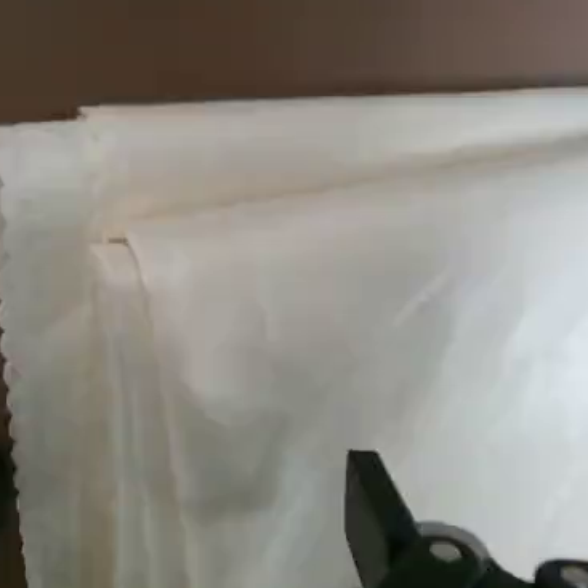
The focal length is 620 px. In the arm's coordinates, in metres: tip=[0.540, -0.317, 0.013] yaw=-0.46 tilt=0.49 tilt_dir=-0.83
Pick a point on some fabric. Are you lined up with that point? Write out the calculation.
Fabric: pixel (463, 285)
Going straight down, the gripper lands at: (174, 459)
Offset right in the picture ≈ 0.093 m
Offset up in the picture ≈ 0.031 m
Picture right, in the arm's axes = (cos(yaw), sin(yaw)) = (cos(-0.46), sin(-0.46)) = (0.896, -0.444)
Picture up, in the arm's axes = (-sin(yaw), cos(yaw)) = (0.444, 0.896)
Move = offset right × picture right + offset up × picture up = 0.093 × (0.896, -0.444) + 0.031 × (0.444, 0.896) = (0.097, -0.014) m
Goal = tip + move = (0.540, -0.317) + (0.097, -0.014) = (0.637, -0.331) m
Distance to move = √(0.097² + (-0.014)²) = 0.098 m
Lined up (within 0.02 m)? 0.098 ≥ 0.02, so no
